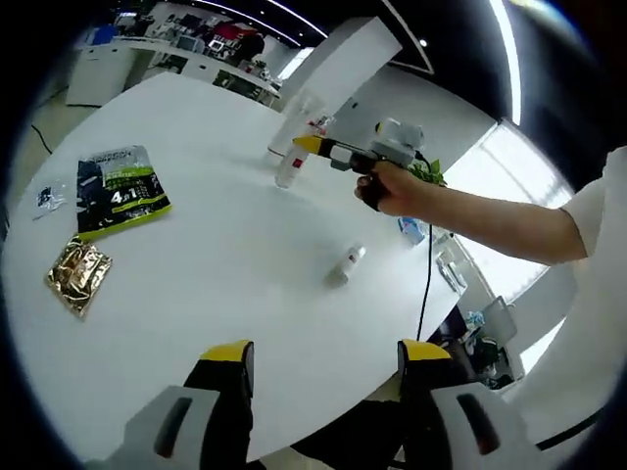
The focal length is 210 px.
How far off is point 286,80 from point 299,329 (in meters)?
3.280

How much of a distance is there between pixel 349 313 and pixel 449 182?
254.7 cm

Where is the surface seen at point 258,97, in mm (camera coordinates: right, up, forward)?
(-975, 2281, 2394)

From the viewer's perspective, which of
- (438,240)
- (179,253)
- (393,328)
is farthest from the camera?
(438,240)

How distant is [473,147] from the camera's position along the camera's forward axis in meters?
1.851

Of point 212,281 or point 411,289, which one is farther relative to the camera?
point 411,289

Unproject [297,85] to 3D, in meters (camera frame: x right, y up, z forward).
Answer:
(-0.331, 2.117, 2.058)

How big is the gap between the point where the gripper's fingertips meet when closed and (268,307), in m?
0.091

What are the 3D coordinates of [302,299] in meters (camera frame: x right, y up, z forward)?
(-0.024, -0.059, 0.236)

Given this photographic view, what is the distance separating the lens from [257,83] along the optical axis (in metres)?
1.694

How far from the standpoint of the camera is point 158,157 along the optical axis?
206 millimetres

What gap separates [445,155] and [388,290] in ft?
8.407

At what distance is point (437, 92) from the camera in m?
2.076

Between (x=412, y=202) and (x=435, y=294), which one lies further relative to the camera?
(x=435, y=294)

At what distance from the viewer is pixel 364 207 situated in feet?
2.190

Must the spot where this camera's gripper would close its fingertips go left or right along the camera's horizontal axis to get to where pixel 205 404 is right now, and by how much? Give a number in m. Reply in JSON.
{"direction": "left", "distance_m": 0.038}

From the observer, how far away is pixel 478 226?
0.228 m

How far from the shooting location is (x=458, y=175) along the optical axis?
2031 millimetres

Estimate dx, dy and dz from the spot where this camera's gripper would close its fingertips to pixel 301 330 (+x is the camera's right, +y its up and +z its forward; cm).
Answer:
(-2.0, -3.6, 8.1)

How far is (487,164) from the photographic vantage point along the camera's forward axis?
1.763 metres

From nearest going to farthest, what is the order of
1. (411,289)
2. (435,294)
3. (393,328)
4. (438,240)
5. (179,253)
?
(179,253) < (393,328) < (411,289) < (435,294) < (438,240)

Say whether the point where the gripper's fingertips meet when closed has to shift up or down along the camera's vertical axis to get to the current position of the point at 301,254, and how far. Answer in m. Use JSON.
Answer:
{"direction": "up", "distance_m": 0.043}

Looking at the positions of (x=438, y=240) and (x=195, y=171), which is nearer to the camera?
(x=195, y=171)

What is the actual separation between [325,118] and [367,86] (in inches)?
145.44

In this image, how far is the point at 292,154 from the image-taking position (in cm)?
31.4

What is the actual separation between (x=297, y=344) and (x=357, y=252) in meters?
0.195

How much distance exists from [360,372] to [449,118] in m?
3.125
